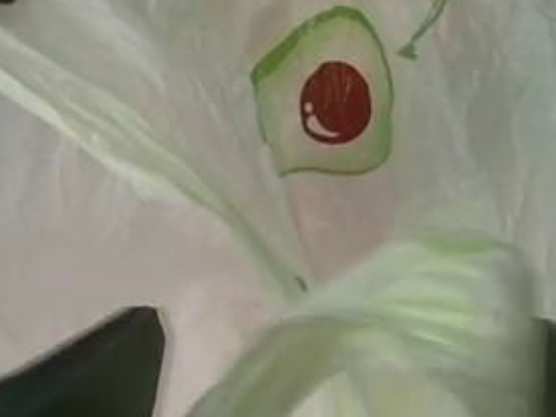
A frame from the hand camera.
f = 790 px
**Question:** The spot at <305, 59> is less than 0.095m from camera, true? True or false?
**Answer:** false

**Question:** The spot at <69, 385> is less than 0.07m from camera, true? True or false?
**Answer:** false

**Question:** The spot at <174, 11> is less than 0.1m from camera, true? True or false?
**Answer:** false

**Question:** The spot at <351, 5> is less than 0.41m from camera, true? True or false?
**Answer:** true

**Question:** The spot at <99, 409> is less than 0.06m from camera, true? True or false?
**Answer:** false

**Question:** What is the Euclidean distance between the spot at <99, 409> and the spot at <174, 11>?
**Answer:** That's roughly 0.109m.

